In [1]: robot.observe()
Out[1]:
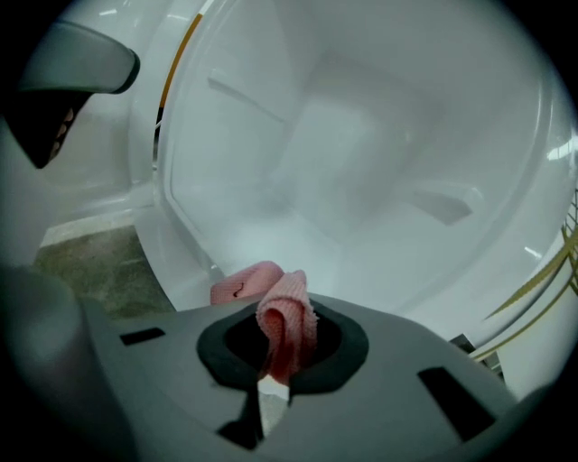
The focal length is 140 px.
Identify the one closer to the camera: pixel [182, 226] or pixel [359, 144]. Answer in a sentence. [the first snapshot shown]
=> Pretty sure it's pixel [182, 226].
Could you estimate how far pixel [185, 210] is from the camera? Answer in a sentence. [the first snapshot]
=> It's roughly 13.8 centimeters from the lens.
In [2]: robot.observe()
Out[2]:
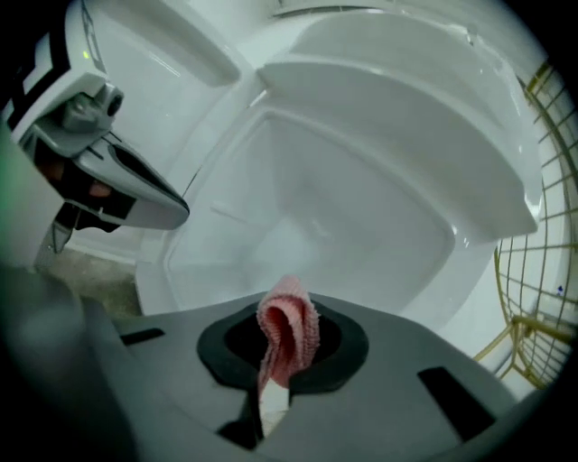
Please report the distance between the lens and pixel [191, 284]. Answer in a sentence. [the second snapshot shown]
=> Its depth is about 20.6 centimeters.
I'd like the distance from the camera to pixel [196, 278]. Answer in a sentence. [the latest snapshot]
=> Pixel [196, 278] sits about 22.1 centimeters away.
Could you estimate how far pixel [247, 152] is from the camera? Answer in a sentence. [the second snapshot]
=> The camera is 16.4 centimeters from pixel [247, 152].
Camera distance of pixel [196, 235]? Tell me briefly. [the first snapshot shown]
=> Close to 12.4 centimeters.
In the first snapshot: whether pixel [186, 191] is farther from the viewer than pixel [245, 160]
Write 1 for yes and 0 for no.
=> 0
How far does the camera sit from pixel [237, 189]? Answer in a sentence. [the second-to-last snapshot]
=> That's 20.7 centimeters.
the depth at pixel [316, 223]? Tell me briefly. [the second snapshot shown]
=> 26.2 centimeters.
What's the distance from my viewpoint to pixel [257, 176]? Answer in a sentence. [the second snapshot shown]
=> Its depth is about 20.4 centimeters.
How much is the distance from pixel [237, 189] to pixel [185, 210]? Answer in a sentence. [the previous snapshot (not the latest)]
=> I'd say 9.0 centimeters.
